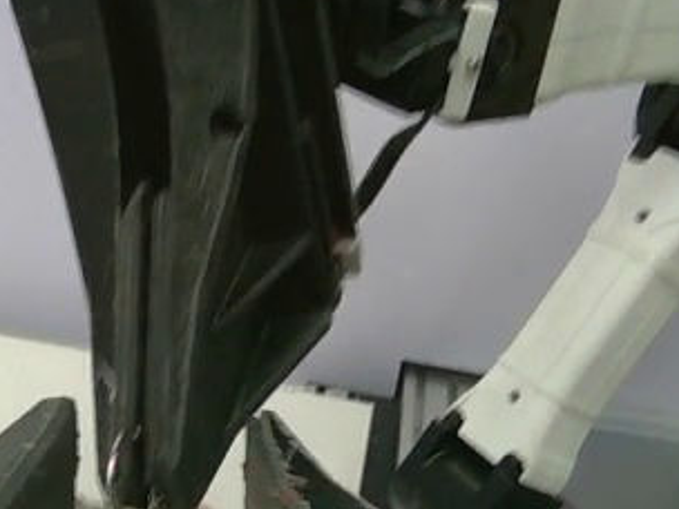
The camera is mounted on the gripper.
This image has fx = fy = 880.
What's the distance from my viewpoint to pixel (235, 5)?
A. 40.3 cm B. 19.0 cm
B. 19.0 cm
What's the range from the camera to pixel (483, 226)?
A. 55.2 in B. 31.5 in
B. 31.5 in
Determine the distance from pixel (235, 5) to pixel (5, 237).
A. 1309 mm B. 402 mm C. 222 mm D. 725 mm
D. 725 mm
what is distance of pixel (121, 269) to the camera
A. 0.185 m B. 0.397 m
A. 0.185 m
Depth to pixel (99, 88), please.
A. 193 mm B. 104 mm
A. 193 mm
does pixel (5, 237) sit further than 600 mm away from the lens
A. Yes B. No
A. Yes
